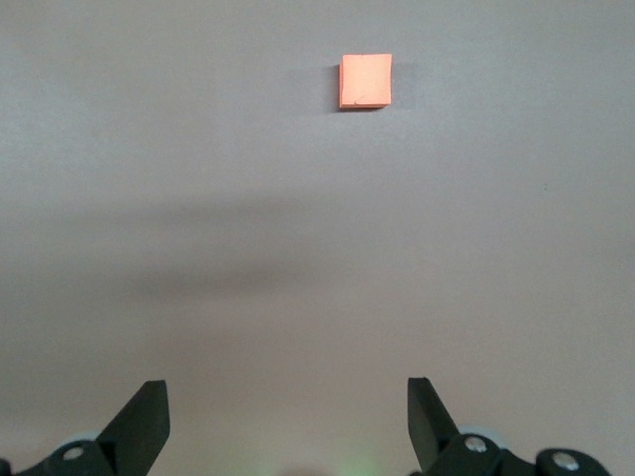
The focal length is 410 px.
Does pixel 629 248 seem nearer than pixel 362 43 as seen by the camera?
No

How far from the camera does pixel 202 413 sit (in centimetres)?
67.1

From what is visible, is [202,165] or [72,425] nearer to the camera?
[202,165]

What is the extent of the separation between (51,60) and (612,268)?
864 millimetres

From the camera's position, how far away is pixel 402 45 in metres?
0.55

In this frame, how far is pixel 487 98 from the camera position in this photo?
56.1 centimetres

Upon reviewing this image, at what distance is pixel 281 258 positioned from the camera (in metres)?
0.61

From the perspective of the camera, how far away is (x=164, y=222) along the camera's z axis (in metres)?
0.60

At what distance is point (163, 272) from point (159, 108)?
0.24 meters

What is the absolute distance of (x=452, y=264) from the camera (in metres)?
0.61

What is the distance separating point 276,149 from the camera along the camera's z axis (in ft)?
1.89

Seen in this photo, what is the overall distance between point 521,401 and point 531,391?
0.02 m

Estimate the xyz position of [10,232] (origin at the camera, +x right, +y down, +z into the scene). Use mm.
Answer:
(-463, -9, 604)

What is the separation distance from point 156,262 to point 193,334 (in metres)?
0.13

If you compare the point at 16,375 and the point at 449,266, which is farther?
the point at 16,375

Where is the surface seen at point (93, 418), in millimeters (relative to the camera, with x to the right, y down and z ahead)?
(-375, 302, 674)

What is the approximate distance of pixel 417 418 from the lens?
0.14 meters

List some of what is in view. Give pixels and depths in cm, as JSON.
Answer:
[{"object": "orange block", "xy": [365, 81], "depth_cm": 52.2}]
